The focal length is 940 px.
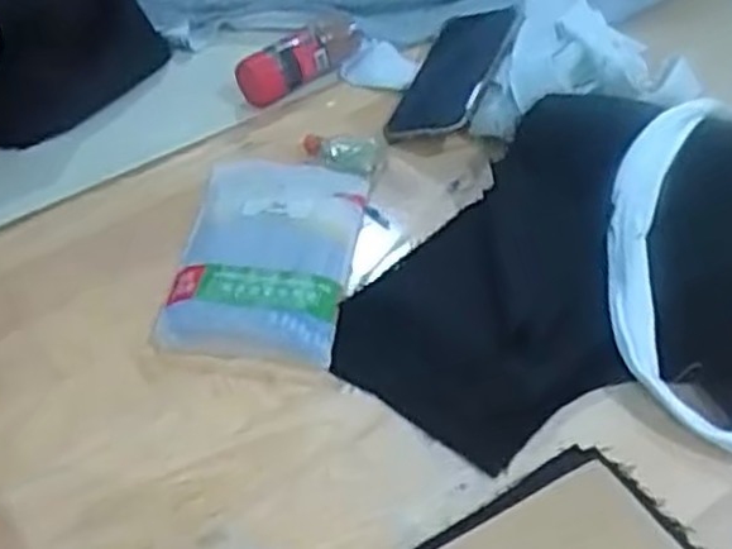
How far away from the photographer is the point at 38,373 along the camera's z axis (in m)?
0.572

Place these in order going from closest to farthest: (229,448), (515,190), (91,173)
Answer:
(229,448) → (515,190) → (91,173)

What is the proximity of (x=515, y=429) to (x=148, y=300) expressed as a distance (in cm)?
25.0

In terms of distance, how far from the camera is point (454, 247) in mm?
609

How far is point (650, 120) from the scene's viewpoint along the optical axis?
600 mm

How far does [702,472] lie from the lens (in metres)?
0.517

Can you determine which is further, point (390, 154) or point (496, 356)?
point (390, 154)

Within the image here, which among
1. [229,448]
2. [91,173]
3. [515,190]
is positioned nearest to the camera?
[229,448]

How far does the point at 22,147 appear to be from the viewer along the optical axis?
73.7 centimetres

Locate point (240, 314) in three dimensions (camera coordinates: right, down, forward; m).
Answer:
(-0.078, 0.025, 0.583)

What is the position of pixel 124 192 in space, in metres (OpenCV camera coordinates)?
(-0.177, -0.060, 0.681)

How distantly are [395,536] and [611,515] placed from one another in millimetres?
110

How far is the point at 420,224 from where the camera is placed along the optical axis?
651 millimetres

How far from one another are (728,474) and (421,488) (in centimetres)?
16.6

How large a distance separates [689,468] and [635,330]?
3.21 inches

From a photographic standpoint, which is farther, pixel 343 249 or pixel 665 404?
pixel 343 249

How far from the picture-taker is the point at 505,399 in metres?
0.542

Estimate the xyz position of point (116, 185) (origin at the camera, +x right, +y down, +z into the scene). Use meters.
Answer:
(-0.184, -0.066, 0.687)

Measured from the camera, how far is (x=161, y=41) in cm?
80.7

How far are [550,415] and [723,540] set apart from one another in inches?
4.28

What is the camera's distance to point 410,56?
776mm

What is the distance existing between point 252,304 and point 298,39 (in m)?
0.273

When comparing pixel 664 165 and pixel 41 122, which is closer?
pixel 664 165
